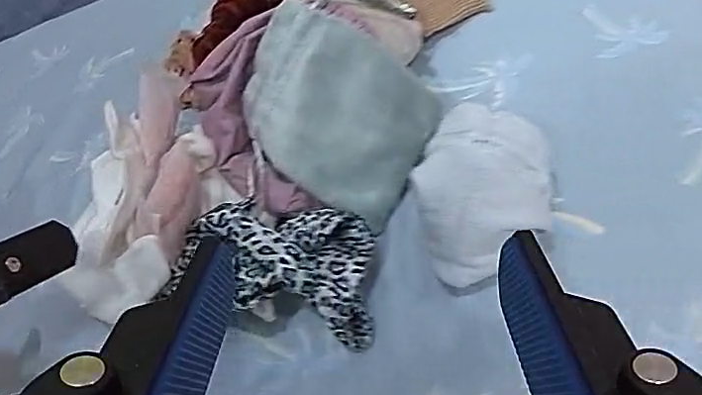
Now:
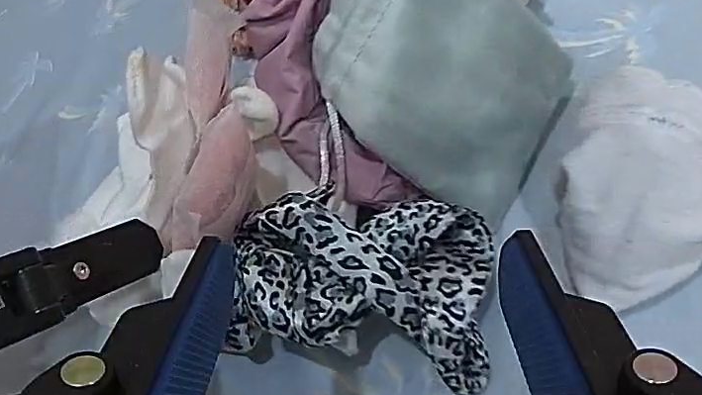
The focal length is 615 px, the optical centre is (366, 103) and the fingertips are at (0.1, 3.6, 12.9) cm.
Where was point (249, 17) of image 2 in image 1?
[194, 79]
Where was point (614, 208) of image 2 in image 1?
[449, 206]
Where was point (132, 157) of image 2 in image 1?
[103, 189]
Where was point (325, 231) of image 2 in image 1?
[247, 229]
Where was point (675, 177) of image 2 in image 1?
[494, 183]
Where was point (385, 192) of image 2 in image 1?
[295, 204]
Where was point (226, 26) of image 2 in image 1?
[171, 87]
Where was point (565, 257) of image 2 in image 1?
[423, 245]
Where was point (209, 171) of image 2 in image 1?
[163, 193]
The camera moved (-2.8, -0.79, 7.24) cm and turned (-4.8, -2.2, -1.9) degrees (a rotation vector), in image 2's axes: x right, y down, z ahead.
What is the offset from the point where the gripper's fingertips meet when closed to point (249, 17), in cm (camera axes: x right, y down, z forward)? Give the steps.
In image 1: (194, 79)
Lens distortion: too large to triangulate
Estimated depth ~ 23.1 cm
Right of the camera = (x - centre x) * depth / focal length = (249 - 366) * 23.1 / 615 = -4.4 cm
Down from the camera = (y - centre y) * depth / focal length = (17 - 103) * 23.1 / 615 = -3.2 cm
From the fingertips = (right, down, depth) - fingertips = (-4.4, -3.2, 23.1) - (0.1, 3.6, 12.9) = (-4.5, -6.8, 10.2) cm
Between the fingers? no
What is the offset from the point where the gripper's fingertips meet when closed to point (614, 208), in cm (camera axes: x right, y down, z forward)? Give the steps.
In image 1: (449, 206)
Lens distortion: too large to triangulate
Estimated depth ~ 15.4 cm
Right of the camera ~ 6.7 cm
Down from the camera ~ 2.8 cm
From the fingertips = (right, down, depth) - fingertips = (6.7, 2.8, 15.4) - (0.1, 3.6, 12.9) = (6.6, -0.8, 2.5) cm
Between the fingers? no
